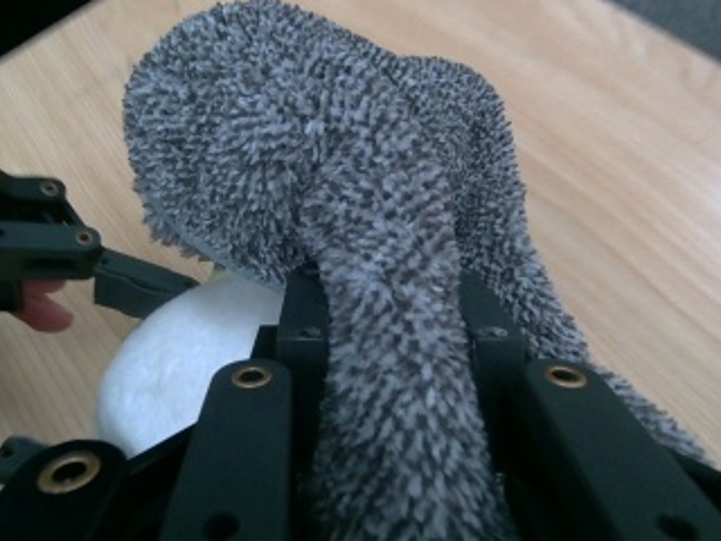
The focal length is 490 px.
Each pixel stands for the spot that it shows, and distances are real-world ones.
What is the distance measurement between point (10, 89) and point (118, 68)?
77 mm

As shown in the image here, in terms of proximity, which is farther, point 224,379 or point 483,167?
point 483,167

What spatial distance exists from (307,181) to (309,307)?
0.90 inches

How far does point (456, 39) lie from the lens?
0.305 meters

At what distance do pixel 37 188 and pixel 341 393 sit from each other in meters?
0.145

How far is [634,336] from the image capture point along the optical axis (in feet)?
0.741

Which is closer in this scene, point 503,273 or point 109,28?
point 503,273

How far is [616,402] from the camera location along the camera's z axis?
0.068 metres

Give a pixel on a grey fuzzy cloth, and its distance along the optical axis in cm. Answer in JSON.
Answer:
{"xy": [348, 204], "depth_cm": 8.5}

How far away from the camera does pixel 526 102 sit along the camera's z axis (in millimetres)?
282

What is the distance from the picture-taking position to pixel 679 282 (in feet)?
0.770

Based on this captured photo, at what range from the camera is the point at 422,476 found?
6.4 cm

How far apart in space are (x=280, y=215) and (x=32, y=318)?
0.505 ft

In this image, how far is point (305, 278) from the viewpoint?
0.093 m

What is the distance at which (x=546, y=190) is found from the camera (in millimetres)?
259

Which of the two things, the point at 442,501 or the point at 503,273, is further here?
the point at 503,273

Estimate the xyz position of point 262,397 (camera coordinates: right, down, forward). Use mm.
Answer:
(-14, 18, 67)

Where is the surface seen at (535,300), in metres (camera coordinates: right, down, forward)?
(0.042, 0.007, 0.119)
